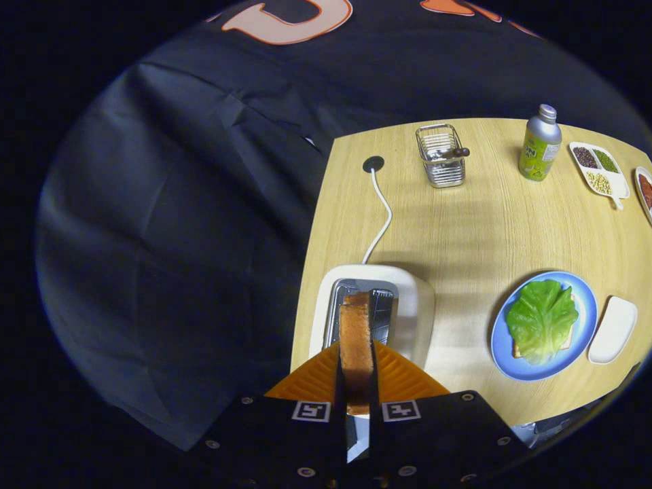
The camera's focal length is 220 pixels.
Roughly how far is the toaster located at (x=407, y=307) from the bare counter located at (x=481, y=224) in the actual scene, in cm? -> 25.0
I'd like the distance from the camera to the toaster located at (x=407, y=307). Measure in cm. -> 20.5
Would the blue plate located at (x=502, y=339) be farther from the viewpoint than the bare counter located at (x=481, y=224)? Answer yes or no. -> no
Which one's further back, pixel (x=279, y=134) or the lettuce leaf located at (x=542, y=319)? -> pixel (x=279, y=134)
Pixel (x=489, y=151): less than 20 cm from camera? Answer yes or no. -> no
